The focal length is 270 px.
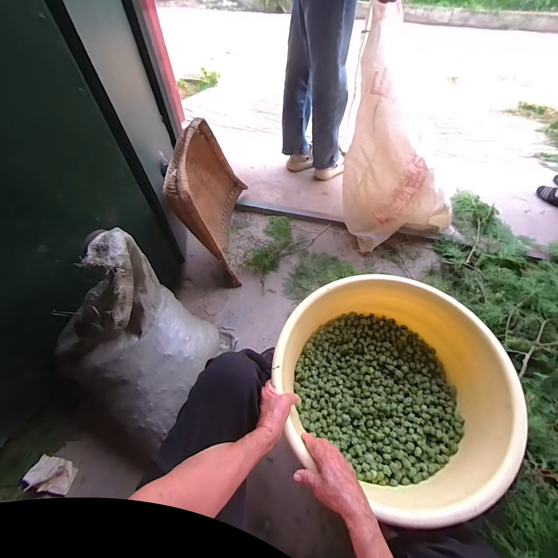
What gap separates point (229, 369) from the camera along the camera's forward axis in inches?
18.32

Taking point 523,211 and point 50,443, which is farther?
point 523,211

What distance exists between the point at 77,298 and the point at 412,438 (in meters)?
0.90

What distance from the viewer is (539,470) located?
598 mm

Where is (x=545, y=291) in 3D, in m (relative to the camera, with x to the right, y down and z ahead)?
(0.895, 0.044, 0.907)

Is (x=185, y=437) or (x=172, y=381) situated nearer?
(x=185, y=437)

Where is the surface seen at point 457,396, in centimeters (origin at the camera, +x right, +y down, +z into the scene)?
(41.0, 27.0, 62.0)

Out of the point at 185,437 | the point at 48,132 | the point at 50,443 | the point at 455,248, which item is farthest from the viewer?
the point at 455,248

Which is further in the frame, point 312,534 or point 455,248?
point 455,248

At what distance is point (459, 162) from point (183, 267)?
1.55m

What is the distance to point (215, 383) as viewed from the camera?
0.45 meters

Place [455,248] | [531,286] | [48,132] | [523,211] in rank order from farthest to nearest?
[523,211] > [455,248] > [531,286] > [48,132]

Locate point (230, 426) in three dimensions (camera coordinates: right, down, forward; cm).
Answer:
(-7.8, 23.9, 43.7)

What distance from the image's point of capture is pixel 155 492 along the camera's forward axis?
0.33m

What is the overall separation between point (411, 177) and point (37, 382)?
132.1cm

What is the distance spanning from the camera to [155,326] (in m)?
0.77

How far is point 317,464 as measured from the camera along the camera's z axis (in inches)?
17.29

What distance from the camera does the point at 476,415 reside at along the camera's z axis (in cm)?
55.7

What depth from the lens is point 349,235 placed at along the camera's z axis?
117.0cm

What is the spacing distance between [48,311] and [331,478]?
2.472 feet

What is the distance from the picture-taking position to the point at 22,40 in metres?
0.44

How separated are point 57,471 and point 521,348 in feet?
4.49

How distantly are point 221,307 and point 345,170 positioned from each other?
28.40 inches
